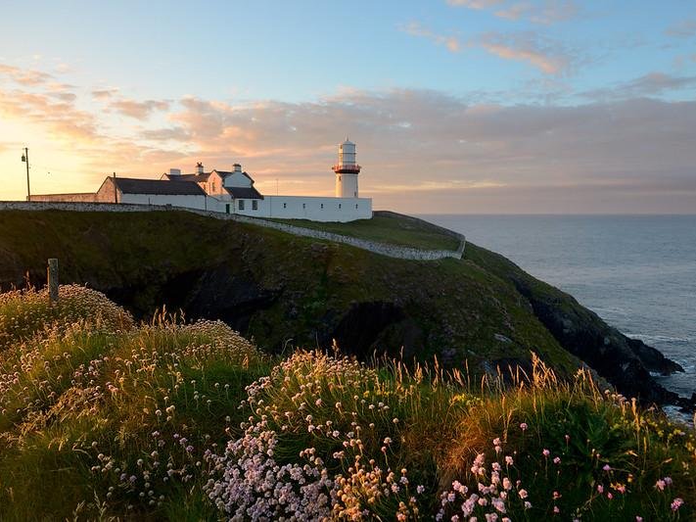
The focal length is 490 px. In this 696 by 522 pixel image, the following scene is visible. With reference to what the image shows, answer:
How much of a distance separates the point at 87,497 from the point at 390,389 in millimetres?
3975

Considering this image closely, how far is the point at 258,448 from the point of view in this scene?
238 inches

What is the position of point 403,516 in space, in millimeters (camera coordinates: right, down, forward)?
(513, 2340, 4487)

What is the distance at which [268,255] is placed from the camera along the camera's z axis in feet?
159

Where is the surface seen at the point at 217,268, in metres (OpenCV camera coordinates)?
(-12.66, 0.76, 48.08)

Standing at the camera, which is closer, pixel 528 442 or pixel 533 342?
pixel 528 442

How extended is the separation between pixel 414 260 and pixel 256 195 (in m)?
33.5

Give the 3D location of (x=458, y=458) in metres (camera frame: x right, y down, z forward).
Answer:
(1.18, 2.11, 5.21)

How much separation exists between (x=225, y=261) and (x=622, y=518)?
4662 centimetres

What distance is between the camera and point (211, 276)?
156 ft

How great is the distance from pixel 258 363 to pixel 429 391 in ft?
12.2

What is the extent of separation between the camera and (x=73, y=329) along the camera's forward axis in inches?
414

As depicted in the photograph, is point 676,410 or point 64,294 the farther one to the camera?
point 676,410

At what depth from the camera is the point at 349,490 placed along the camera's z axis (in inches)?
201

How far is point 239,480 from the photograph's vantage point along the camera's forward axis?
5.72 meters

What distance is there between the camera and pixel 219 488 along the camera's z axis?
5.68 m

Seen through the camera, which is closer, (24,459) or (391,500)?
(391,500)

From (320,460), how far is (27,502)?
139 inches

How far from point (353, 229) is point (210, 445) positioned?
71768 millimetres

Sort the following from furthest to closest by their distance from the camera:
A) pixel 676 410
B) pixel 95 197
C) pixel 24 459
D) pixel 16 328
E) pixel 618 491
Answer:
pixel 95 197
pixel 676 410
pixel 16 328
pixel 24 459
pixel 618 491

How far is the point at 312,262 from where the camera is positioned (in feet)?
154

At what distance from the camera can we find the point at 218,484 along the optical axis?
570cm

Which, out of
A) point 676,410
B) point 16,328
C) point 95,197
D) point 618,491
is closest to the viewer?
point 618,491
